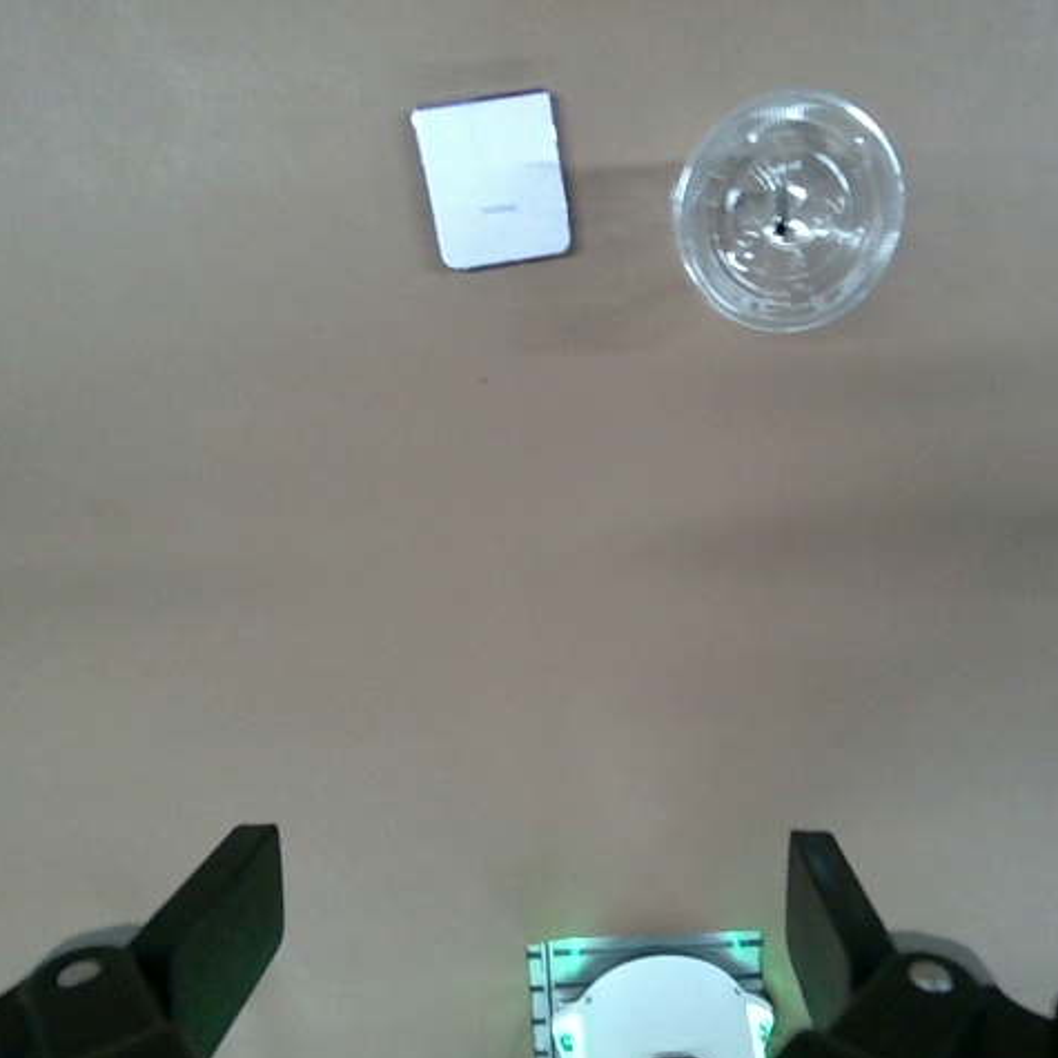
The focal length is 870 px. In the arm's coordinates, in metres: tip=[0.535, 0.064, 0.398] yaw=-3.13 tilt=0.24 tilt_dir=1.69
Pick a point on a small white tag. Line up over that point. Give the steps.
Small white tag: pixel (488, 150)
Going straight down, the gripper lands at: (558, 411)
Offset right in the image: about -0.034 m
Offset up in the image: about 0.150 m
Image right, in the arm's axes = (cos(yaw), sin(yaw)) = (cos(-3.13), sin(-3.13)) = (-1.000, -0.012)
Image up, in the arm's axes = (-sin(yaw), cos(yaw)) = (0.012, -1.000)
Move = offset right * image right + offset up * image up = -0.034 * (-1.000, -0.012) + 0.150 * (0.012, -1.000) = (0.036, -0.150) m
Target = tip + move = (0.535, 0.064) + (0.036, -0.150) = (0.571, -0.086) m
Length of the move = sqrt(0.036^2 + (-0.150)^2) = 0.154 m
Lined up already (within 0.02 m)? 0.154 >= 0.02, so no
